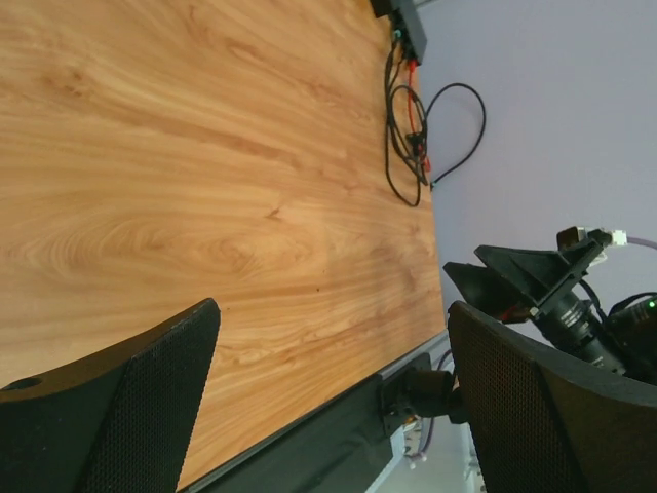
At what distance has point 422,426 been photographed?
0.632 m

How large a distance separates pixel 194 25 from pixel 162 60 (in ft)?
0.183

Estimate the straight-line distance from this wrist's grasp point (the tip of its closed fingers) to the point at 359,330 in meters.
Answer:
0.382

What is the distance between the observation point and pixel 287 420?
15.03 inches

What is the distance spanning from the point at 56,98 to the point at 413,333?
57.7cm

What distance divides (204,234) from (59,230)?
0.107 meters

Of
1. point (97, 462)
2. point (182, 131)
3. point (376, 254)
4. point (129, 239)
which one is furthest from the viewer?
point (376, 254)

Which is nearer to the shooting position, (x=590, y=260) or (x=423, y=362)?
(x=590, y=260)

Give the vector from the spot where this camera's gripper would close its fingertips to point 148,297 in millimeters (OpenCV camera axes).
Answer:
(-127, 12, 125)

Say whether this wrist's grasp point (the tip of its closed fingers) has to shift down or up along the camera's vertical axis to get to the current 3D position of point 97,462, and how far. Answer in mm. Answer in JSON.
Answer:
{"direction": "down", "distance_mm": 19}

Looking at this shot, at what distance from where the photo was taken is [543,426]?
0.081 m

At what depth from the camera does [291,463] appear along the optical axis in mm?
373

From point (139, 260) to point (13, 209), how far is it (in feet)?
0.249

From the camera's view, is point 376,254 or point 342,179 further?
point 376,254

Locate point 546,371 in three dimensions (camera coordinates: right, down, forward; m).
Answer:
(0.044, 0.025, 0.083)

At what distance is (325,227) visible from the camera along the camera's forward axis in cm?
47.7

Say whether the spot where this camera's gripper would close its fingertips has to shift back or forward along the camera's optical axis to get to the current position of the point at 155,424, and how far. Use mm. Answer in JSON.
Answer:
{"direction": "back", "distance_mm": 52}

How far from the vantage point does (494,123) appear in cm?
81.5

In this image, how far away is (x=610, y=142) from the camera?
717 mm

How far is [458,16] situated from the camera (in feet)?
2.765

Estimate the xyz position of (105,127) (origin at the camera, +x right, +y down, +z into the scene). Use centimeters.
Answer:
(-15.1, -8.0, 26.0)

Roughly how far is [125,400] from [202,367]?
47 millimetres

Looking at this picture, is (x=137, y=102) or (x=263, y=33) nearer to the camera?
(x=137, y=102)

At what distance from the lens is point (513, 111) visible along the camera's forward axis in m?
0.796

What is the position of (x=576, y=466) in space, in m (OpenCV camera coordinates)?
(0.043, 0.038, 0.070)

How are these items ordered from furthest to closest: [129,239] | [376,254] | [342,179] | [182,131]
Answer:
[376,254]
[342,179]
[182,131]
[129,239]
